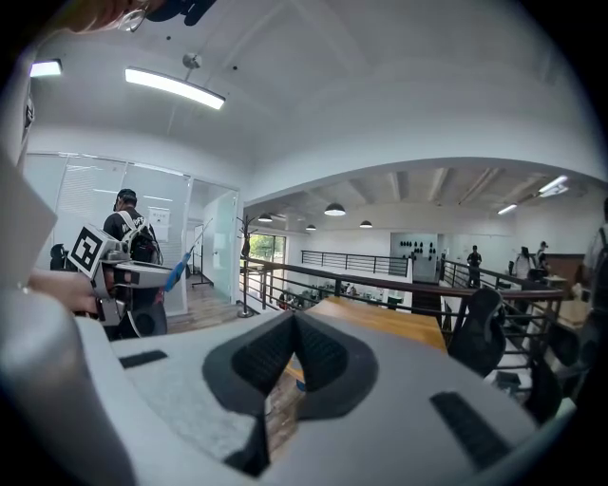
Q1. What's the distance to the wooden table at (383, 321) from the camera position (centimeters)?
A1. The wooden table at (383, 321) has a depth from the camera of 92 centimeters.

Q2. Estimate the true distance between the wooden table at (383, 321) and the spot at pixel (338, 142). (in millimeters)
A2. The distance separating the wooden table at (383, 321) and the spot at pixel (338, 142) is roughly 1988 millimeters.

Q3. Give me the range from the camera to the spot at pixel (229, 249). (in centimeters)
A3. Relative to the camera, the spot at pixel (229, 249) sits at a depth of 276 centimeters.

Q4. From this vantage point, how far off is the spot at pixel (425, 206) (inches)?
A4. The spot at pixel (425, 206) is at a depth of 193 inches.

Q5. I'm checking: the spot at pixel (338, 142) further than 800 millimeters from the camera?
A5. yep

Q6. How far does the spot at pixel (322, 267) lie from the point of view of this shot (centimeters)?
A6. Looking through the camera, the spot at pixel (322, 267) is about 797 centimeters away.

